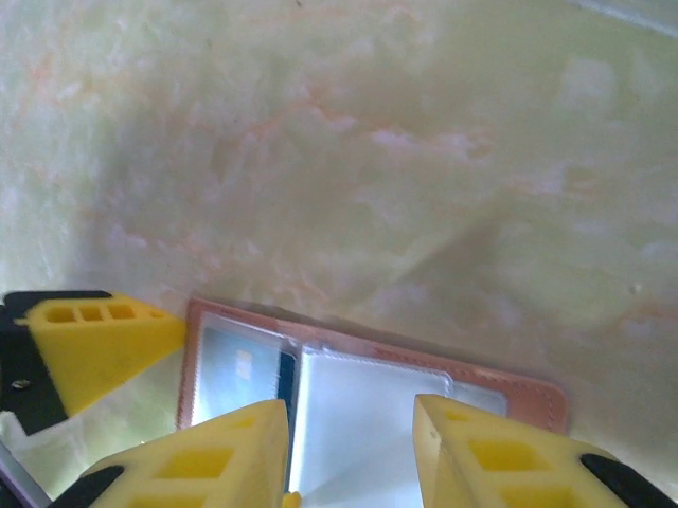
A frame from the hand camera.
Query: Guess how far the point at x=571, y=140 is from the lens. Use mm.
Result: 113 mm
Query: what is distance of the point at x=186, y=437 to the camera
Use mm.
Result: 73 mm
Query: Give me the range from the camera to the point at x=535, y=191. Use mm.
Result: 118 mm
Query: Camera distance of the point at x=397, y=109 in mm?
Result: 141 mm
